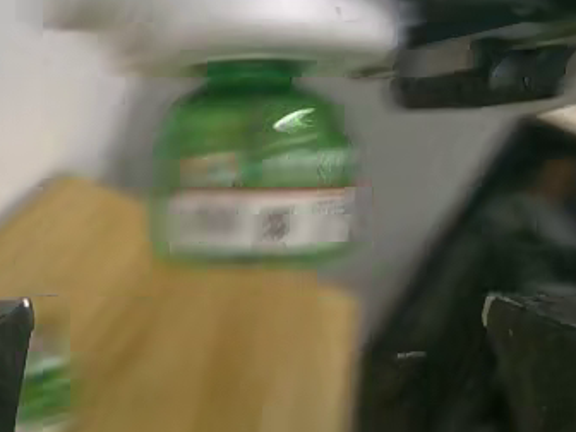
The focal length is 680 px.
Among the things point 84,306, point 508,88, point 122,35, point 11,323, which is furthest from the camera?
point 84,306

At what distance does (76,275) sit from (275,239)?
15.58 inches

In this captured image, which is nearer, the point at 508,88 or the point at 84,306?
the point at 508,88

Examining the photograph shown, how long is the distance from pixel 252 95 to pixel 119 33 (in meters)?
0.029

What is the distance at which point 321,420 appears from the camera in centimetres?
46.7

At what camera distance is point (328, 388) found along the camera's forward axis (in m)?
0.503

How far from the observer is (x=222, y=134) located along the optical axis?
0.430 feet

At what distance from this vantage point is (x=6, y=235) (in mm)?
500

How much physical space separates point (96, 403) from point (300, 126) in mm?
311

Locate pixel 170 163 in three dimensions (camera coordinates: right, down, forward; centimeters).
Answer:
(-2.4, -1.0, 13.5)

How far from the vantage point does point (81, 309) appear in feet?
1.517

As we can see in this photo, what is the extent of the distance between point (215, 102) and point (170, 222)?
0.025 m

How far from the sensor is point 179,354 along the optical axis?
465mm

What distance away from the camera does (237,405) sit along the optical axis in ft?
1.454

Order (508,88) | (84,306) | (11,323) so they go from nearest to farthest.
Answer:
(11,323), (508,88), (84,306)

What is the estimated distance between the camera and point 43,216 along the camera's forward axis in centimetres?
54.4

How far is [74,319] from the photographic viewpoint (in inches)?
17.70

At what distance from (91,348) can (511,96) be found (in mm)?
335

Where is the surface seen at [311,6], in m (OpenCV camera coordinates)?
(0.003, -0.035, 0.118)

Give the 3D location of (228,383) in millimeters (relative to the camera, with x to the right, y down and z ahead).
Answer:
(-42, 116, 461)

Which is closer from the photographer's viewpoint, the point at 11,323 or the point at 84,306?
the point at 11,323

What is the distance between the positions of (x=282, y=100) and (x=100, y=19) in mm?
38
